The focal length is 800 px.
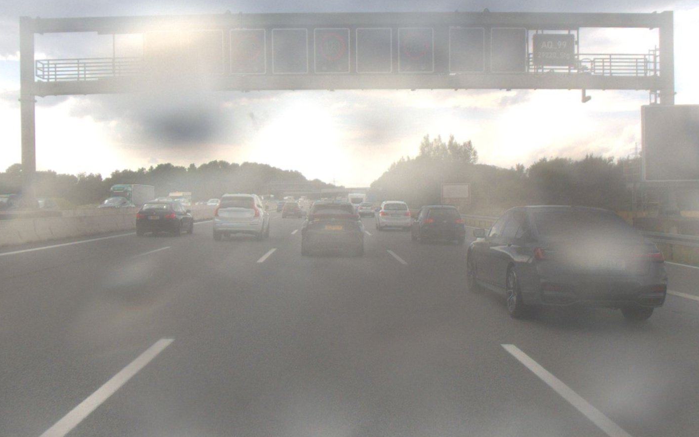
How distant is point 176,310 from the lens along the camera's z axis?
1165 centimetres

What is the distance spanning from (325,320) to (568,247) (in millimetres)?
3316

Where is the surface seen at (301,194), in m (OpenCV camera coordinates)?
(-1.28, -0.61, 21.36)

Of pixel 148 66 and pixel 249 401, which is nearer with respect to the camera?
pixel 249 401

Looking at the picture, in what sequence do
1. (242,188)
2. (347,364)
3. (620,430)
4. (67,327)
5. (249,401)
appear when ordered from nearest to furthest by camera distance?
(620,430) → (249,401) → (347,364) → (67,327) → (242,188)

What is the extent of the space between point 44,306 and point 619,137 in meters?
27.3

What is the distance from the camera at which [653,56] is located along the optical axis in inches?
1344

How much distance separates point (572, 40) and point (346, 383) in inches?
1157

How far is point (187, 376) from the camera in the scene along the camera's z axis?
24.0 ft

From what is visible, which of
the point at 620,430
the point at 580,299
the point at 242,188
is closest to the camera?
the point at 620,430

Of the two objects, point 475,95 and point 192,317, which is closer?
point 192,317

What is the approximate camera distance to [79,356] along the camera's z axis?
26.7 ft

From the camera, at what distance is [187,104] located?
1310 inches

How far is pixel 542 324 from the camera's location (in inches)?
369

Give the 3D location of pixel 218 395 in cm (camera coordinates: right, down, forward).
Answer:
(-106, 137, 654)

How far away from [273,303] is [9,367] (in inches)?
215

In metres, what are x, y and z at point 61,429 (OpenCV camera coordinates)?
(-1.97, 1.38, 5.52)

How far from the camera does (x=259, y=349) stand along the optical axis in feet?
28.1

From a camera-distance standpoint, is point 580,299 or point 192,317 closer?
point 580,299

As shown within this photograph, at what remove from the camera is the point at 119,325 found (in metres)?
10.1

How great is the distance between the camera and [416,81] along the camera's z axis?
110 ft

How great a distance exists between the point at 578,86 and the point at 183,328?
89.1ft

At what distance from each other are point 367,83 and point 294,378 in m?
27.0
